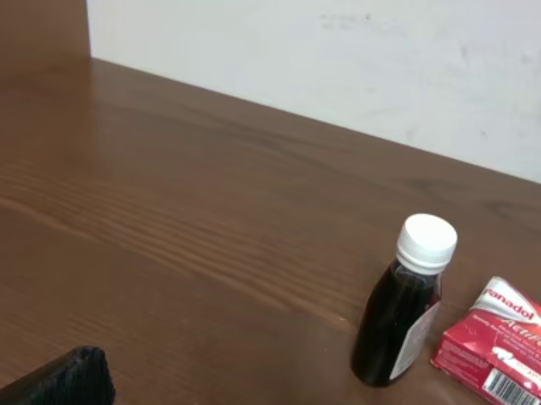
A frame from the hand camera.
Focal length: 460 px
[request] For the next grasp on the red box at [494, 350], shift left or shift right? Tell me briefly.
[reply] I'm going with right.
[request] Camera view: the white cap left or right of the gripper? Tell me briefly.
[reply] From what I can see, right.
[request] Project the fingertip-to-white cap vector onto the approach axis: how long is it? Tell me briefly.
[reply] About 13.5 cm, forward only.
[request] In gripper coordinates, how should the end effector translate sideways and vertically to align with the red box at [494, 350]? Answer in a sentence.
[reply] It's 11.2 cm right and 13.5 cm down in the gripper's frame.
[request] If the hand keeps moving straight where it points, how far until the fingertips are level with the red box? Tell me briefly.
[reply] About 14.7 cm along the axis.
